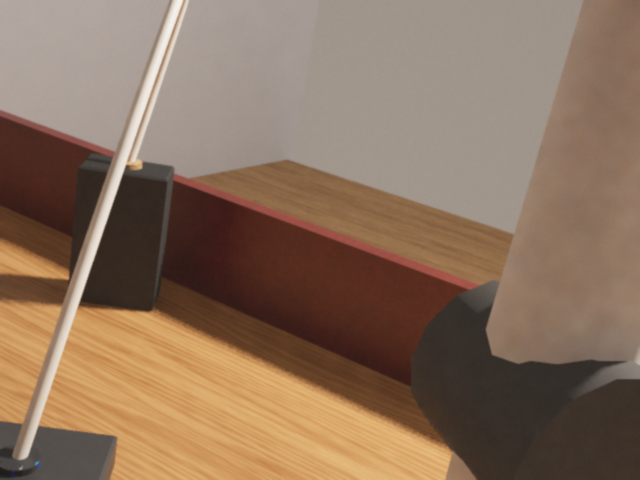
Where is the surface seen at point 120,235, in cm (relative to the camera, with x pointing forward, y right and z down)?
(82.3, -19.3, -0.4)

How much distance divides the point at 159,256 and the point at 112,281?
5.2cm

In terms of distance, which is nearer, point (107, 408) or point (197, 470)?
point (197, 470)

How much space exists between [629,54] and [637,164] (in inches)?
1.83

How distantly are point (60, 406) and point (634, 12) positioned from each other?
51.1 cm

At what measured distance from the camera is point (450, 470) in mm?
455

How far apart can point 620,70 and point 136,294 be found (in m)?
0.589

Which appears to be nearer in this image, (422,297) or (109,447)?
(109,447)

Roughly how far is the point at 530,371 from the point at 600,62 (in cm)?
14.3

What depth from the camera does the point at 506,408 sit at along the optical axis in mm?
393

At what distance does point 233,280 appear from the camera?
0.887 metres

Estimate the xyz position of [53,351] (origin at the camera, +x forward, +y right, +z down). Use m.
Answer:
(0.555, -0.174, 0.073)

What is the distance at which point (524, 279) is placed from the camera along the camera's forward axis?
1.319 ft

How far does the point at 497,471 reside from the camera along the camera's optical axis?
15.44 inches

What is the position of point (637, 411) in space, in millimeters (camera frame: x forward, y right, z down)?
(388, 145, 78)

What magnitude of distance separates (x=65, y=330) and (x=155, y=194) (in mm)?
272

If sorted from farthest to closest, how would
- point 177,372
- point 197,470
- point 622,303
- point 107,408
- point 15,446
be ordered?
point 177,372 → point 107,408 → point 197,470 → point 15,446 → point 622,303

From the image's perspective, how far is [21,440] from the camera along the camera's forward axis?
54.7 cm

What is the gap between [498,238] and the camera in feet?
14.733

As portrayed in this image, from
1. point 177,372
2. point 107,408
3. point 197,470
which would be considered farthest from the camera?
point 177,372

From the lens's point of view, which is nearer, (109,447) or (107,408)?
(109,447)

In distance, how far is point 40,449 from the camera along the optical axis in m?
0.567

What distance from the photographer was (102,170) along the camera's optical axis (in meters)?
0.802
